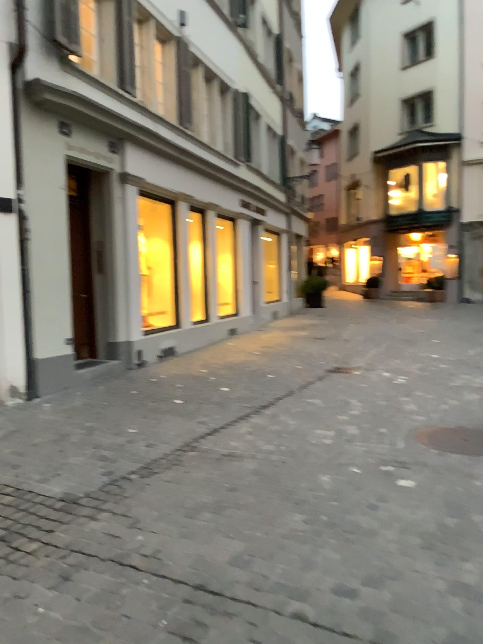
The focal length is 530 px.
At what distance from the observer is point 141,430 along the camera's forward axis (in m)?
4.56

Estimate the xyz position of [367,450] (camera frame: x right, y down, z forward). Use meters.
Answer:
(0.91, 0.97, 3.79)

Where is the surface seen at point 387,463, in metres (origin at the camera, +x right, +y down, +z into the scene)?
(0.98, 0.98, 3.53)

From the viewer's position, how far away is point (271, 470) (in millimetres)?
3490

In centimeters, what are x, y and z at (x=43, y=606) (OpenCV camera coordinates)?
(-79, 116, 212)

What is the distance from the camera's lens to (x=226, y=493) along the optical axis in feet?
10.4

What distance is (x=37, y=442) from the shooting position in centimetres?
426

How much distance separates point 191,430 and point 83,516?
5.43 feet

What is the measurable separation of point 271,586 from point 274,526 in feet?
1.68

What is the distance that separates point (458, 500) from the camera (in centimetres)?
296

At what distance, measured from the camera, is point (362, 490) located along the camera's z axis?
3.11 meters

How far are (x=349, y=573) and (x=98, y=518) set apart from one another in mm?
1397

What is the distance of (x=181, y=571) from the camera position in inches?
92.2

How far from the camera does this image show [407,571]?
2283 mm

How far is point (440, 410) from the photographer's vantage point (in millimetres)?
4691
